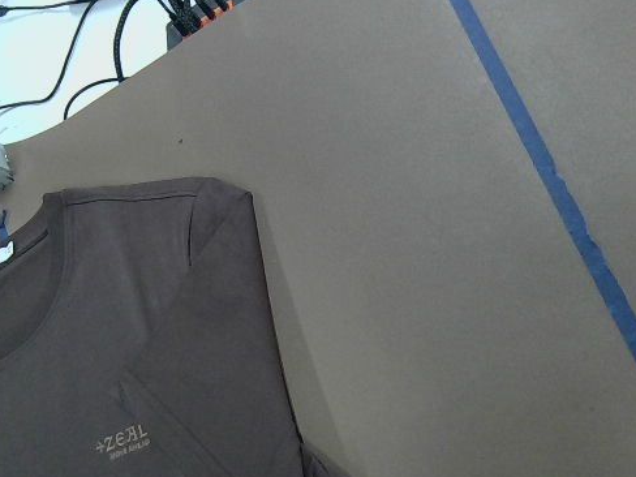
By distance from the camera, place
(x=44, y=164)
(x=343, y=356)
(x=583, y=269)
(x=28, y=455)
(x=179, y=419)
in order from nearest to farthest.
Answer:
(x=583, y=269) < (x=343, y=356) < (x=179, y=419) < (x=28, y=455) < (x=44, y=164)

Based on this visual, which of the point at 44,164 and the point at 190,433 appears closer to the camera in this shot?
the point at 190,433

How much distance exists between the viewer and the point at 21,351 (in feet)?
1.529

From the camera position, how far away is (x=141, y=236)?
1.468ft

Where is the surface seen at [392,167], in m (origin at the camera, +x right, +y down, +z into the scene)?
(0.047, -0.045, 0.386)

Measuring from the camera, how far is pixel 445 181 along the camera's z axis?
0.371m

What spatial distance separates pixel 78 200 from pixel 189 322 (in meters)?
0.150

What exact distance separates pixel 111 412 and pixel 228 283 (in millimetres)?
128

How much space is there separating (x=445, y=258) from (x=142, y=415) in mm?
231

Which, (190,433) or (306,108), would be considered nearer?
(190,433)

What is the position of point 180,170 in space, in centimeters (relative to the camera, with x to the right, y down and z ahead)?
(-10.3, -5.1, 44.9)

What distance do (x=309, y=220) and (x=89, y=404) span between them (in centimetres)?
21.2

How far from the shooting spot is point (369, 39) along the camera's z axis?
1.354ft

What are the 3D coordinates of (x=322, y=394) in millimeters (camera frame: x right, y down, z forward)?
(3, 96, 369)

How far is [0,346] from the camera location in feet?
1.561

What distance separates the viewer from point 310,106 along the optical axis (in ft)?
1.374

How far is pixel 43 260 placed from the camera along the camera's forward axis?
0.478 m

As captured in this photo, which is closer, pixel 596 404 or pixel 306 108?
pixel 596 404

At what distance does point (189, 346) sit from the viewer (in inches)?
16.09

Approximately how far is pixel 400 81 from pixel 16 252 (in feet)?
1.106

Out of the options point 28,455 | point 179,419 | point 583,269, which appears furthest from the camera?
point 28,455

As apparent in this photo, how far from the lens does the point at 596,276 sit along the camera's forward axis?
0.328 metres

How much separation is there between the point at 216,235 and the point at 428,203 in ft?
0.485
